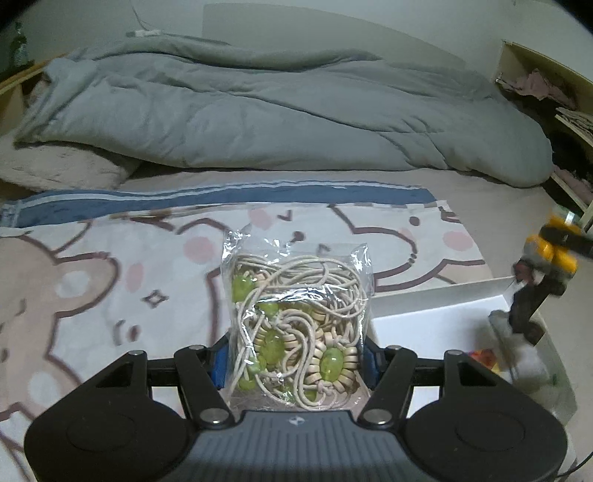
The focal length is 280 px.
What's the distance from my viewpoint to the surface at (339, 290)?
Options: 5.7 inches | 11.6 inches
5.7 inches
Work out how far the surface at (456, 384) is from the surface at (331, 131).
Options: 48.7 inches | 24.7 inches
24.7 inches
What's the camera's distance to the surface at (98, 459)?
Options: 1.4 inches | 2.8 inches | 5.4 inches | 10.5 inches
1.4 inches
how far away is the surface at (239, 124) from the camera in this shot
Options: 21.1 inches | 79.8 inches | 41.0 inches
21.1 inches
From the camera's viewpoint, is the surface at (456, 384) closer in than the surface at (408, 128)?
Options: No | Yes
Yes
